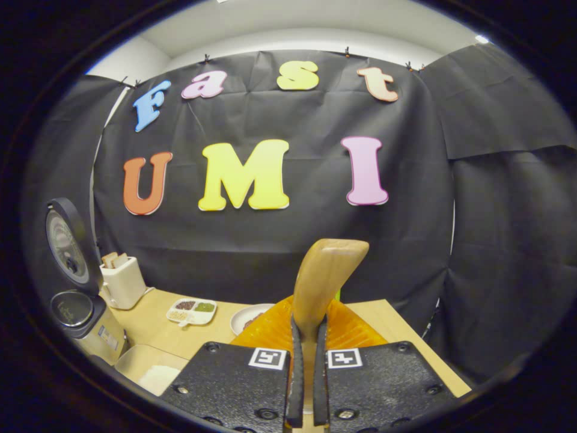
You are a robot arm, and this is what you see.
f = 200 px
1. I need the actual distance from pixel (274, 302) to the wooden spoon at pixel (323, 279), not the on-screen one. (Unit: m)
0.678
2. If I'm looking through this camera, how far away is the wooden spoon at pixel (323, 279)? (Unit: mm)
84
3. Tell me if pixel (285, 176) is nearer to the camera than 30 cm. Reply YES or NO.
NO
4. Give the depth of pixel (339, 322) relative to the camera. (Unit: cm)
8.9
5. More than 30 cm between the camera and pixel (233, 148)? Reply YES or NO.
YES
